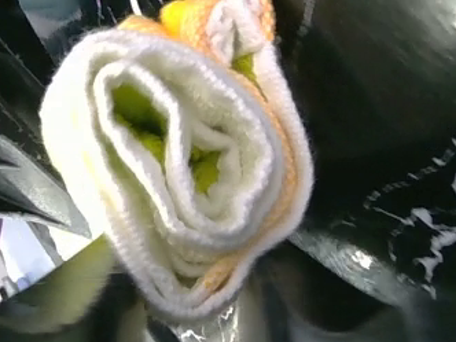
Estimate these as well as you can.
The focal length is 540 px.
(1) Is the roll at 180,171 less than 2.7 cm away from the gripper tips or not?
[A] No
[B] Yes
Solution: [A]
